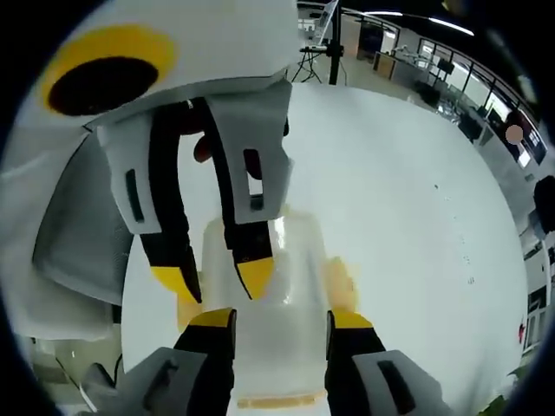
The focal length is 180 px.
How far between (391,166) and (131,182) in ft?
1.266

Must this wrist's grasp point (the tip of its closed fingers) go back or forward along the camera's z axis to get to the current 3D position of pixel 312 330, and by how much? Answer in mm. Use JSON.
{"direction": "forward", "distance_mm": 54}

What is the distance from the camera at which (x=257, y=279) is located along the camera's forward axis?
0.103 m

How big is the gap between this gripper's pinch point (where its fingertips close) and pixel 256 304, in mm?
89

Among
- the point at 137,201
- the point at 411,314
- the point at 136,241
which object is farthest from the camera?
the point at 136,241

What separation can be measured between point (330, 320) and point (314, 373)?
13.5 centimetres

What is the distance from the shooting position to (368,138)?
34.1cm

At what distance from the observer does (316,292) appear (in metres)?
0.203

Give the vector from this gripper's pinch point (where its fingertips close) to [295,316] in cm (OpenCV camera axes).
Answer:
(0.8, 5.2, 6.2)

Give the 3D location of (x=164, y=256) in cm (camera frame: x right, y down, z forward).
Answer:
(-6.2, 1.8, 8.4)

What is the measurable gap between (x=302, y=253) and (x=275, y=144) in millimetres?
177

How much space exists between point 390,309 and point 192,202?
328 mm

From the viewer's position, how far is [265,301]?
20.0 centimetres

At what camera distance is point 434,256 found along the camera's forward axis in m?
0.211

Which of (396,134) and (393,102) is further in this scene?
(393,102)

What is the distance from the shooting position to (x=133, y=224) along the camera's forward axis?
7.0 centimetres

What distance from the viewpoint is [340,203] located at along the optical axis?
0.852 ft

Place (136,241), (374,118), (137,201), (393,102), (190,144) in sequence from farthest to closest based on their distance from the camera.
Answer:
(393,102)
(374,118)
(190,144)
(136,241)
(137,201)

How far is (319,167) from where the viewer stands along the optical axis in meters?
0.294

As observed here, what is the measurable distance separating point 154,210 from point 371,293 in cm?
23.5

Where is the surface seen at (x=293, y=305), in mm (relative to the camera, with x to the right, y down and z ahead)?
(17, 96, 196)

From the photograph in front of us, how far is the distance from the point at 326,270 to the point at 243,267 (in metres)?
0.147

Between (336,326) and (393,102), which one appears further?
(393,102)

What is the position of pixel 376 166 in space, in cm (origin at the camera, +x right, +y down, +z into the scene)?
(18.5, -10.6, 29.7)

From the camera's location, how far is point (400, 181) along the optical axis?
282mm

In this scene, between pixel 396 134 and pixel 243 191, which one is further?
pixel 396 134

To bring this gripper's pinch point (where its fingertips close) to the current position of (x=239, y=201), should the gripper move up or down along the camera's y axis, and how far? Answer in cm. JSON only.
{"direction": "up", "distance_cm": 6.4}
